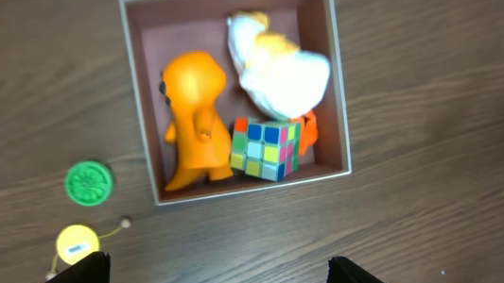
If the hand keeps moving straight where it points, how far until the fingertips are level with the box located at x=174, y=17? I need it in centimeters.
Still 29.6 cm.
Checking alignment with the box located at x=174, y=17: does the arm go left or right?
The answer is left.
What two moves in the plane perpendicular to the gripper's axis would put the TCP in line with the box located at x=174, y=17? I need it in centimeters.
It's 5.1 cm to the left and 6.4 cm up in the gripper's frame.
